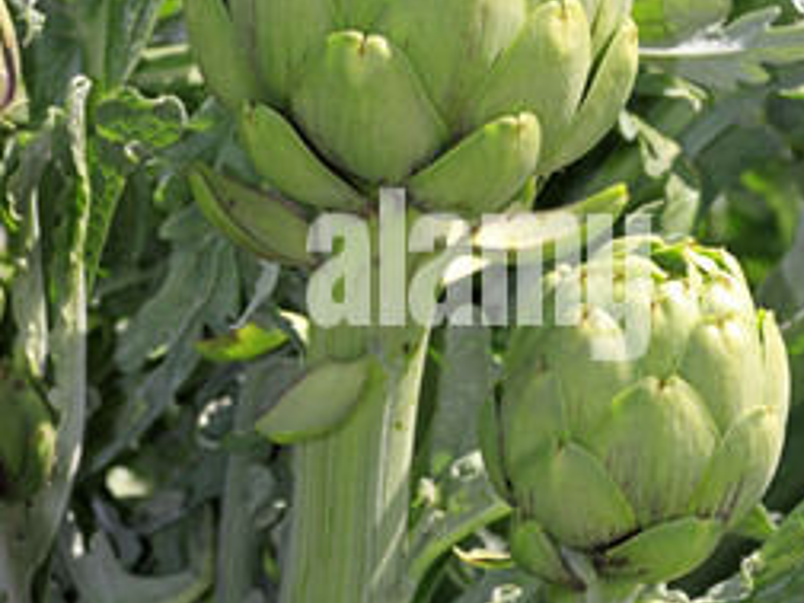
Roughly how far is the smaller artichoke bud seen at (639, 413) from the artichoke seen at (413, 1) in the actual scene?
approx. 109 millimeters
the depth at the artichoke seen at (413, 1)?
approx. 657 millimeters
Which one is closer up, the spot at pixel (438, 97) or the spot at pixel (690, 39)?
the spot at pixel (438, 97)
